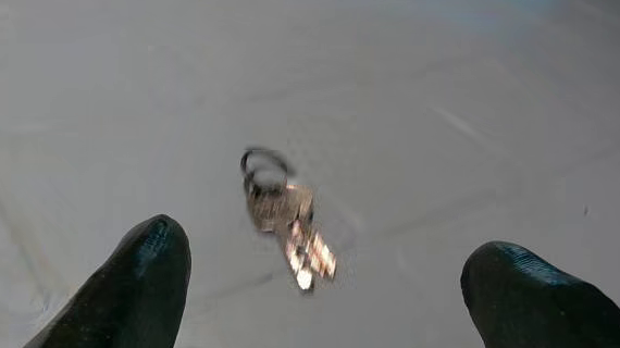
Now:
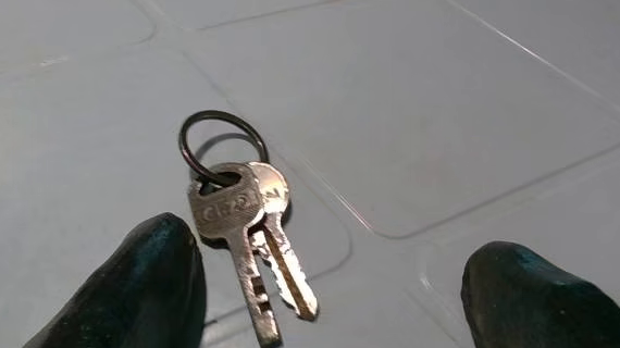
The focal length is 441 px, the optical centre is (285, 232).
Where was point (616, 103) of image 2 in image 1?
[523, 157]
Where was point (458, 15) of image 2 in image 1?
[419, 90]
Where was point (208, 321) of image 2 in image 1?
[268, 277]
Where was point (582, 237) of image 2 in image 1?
[499, 239]
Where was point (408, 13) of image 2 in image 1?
[384, 86]
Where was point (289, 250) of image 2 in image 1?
[315, 238]
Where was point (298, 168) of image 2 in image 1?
[317, 187]
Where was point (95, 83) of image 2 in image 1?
[170, 122]
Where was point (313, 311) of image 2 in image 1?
[331, 275]
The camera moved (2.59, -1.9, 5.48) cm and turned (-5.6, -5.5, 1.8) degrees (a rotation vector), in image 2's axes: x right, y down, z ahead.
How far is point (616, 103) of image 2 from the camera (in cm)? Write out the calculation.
Same point in image 1: (523, 157)
Lens distortion: small
Without the rotation = (523, 157) rotated by (5.6, 5.5, -1.8) degrees = (584, 97)
Disparity in x = 584 − 616 = -32 px
Pixels from centre = 584 − 285 = 299 px
Depth = (focal length × move right − pixels from centre × move ahead) / disparity = (441 × 2.59 − 299 × 5.48) / (-32) = (1142.19 − 1638.52) / (-32) = -496.33 / (-32) = 15.5 cm
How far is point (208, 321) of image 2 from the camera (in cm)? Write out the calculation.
Same point in image 1: (268, 277)
Lens distortion: small
Without the rotation = (268, 277) rotated by (5.6, 5.5, -1.8) degrees = (311, 234)
Disparity in x = 311 − 208 = 103 px
Pixels from centre = 311 − 285 = 26 px
Depth = (focal length × move right − pixels from centre × move ahead) / disparity = (441 × 2.59 − 26 × 5.48) / 103 = (1142.19 − 142.48) / 103 = 999.71 / 103 = 9.7 cm
